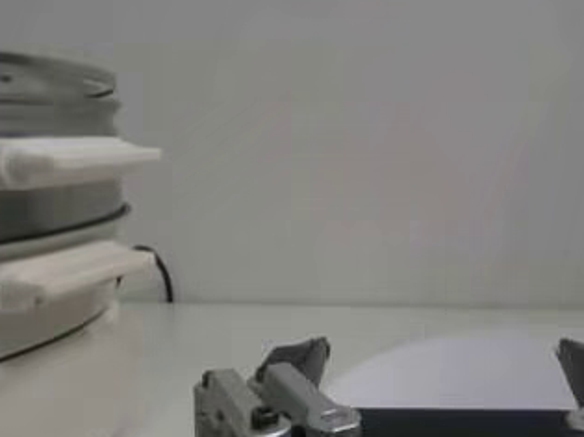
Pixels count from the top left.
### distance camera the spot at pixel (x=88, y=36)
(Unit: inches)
29.2in

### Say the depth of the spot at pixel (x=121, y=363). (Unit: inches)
16.7in

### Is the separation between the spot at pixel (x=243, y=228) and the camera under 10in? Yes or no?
No

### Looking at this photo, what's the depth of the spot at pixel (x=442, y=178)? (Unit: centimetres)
64.8cm

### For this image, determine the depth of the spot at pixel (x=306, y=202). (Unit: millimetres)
695mm

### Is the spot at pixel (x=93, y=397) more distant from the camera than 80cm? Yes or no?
No

